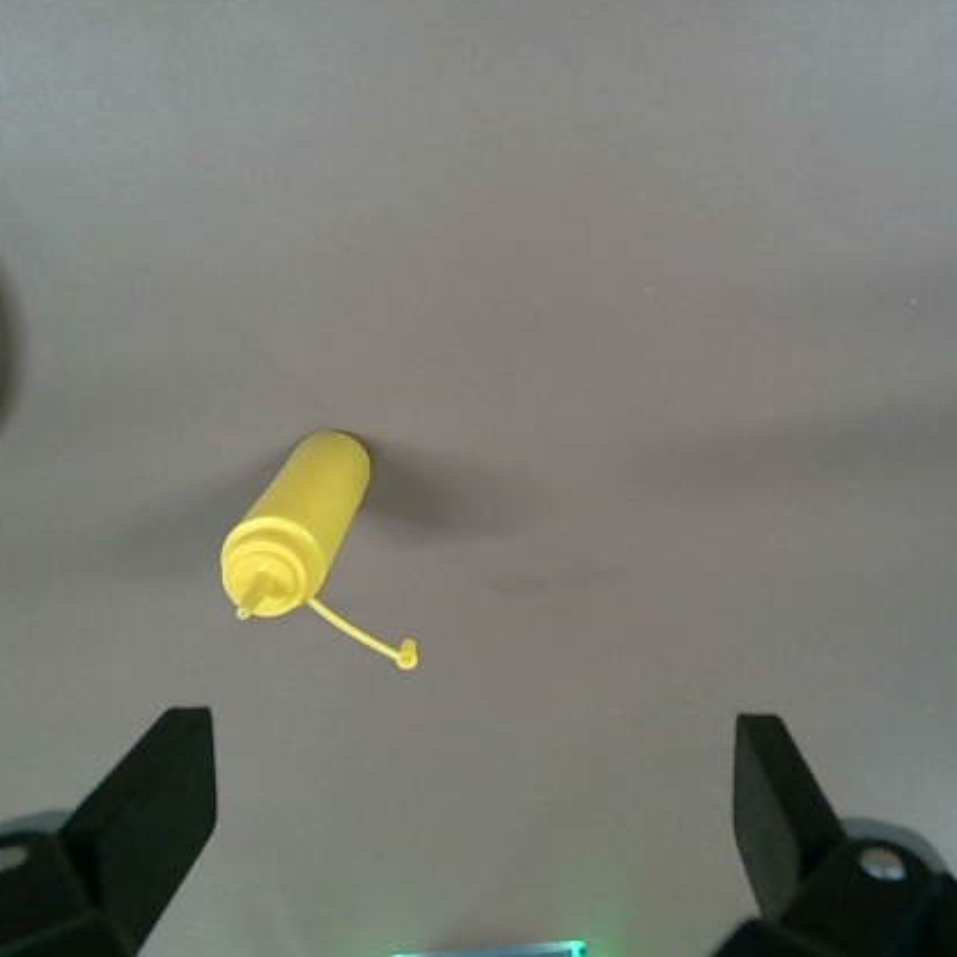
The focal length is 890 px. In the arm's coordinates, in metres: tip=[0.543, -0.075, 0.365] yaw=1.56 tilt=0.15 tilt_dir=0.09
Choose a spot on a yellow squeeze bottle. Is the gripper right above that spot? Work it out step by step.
Yellow squeeze bottle: pixel (276, 556)
Going straight down, the gripper lands at: (504, 346)
Offset right in the picture ≈ -0.101 m
Offset up in the picture ≈ -0.065 m
Picture right, in the arm's axes = (cos(yaw), sin(yaw)) = (cos(1.56), sin(1.56)) = (0.011, 1.000)
Picture up, in the arm's axes = (-sin(yaw), cos(yaw)) = (-1.000, 0.011)
Move = offset right × picture right + offset up × picture up = -0.101 × (0.011, 1.000) + (-0.065) × (-1.000, 0.011) = (0.064, -0.102) m
Target = tip + move = (0.543, -0.075) + (0.064, -0.102) = (0.607, -0.177) m
Distance to move = √(0.064² + (-0.102)²) = 0.120 m
Lined up (within 0.02 m)? 0.120 ≥ 0.02, so no
